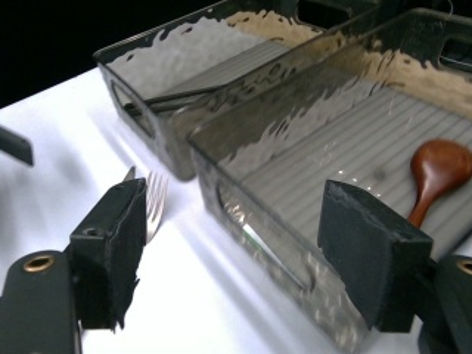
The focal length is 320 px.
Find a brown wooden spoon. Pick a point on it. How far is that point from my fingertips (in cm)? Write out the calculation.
Where the fingertips would meet: at (227, 195), depth ≈ 11.2 cm
Brown wooden spoon: at (438, 173), depth ≈ 24.2 cm
Ahead = object depth − fingertip depth = 24.2 − 11.2 = 13.0 cm
Right of the fingertips ≈ 17.1 cm
Down from the fingertips ≈ -0.9 cm
Straight-line distance = √(ahead² + right² + down²) = √(13.0² + 17.1² + (-0.9)²) = 21.5 cm
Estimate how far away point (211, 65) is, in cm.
42.6
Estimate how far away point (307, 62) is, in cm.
29.2
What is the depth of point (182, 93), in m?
0.382
